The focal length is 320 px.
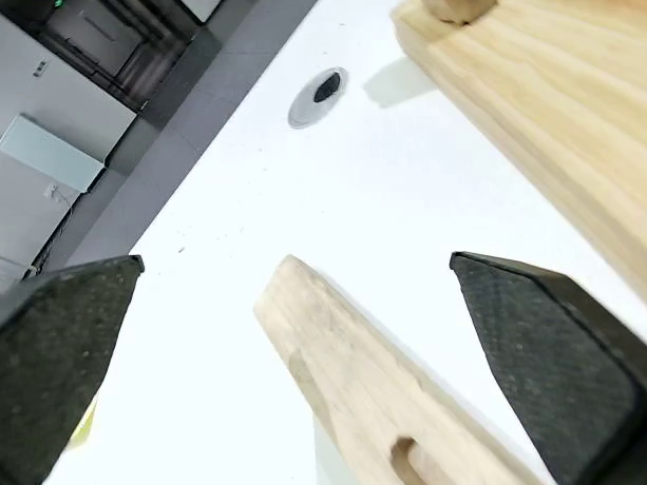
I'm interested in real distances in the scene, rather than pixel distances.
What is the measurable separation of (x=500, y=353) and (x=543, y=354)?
0.014 metres

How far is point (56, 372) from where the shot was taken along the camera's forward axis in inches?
2.42

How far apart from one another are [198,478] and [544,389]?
0.183 m

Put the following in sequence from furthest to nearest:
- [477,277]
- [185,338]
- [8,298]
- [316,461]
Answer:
[185,338] > [316,461] > [477,277] > [8,298]

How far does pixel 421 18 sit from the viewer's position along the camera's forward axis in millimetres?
209

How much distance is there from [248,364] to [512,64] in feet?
0.664

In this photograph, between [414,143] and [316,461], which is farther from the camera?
[414,143]

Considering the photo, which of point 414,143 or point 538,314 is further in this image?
point 414,143

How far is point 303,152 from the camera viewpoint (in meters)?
0.261

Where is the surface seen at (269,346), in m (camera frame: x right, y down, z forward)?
(-0.031, 0.060, 0.182)

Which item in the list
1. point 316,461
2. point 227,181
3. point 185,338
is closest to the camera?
point 316,461

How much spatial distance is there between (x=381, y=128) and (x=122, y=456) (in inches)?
11.68

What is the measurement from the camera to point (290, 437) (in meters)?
0.145

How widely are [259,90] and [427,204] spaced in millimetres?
329

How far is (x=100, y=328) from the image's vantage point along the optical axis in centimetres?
7.6

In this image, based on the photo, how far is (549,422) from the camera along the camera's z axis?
2.46 inches

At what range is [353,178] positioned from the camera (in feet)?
0.674

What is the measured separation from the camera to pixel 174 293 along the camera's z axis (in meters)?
0.294

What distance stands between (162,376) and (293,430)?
147 millimetres

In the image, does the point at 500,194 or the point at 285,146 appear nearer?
the point at 500,194

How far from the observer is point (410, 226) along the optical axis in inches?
6.30

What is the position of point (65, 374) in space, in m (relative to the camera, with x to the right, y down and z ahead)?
(-0.053, 0.027, 0.064)

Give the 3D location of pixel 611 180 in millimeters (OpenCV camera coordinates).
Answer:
(89, -19, 101)
